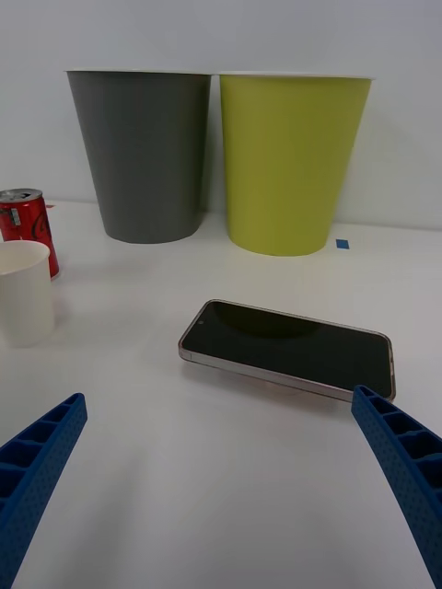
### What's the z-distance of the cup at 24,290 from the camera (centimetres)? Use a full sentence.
The cup at 24,290 lies at roughly 30.4 centimetres from the camera.

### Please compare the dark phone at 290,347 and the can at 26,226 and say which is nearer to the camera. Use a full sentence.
Of the dark phone at 290,347 and the can at 26,226, the camera is closer to the dark phone.

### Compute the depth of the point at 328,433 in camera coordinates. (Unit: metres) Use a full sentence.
The point at 328,433 lies at roughly 0.262 metres from the camera.

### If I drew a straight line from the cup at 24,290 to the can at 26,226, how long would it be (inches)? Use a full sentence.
The straight-line distance between the cup at 24,290 and the can at 26,226 is 5.0 inches.

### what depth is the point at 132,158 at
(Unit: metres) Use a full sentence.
Along the camera's viewing axis, the point at 132,158 is 0.482 metres out.

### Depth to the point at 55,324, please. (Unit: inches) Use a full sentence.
The z-distance from the camera to the point at 55,324 is 14.5 inches.

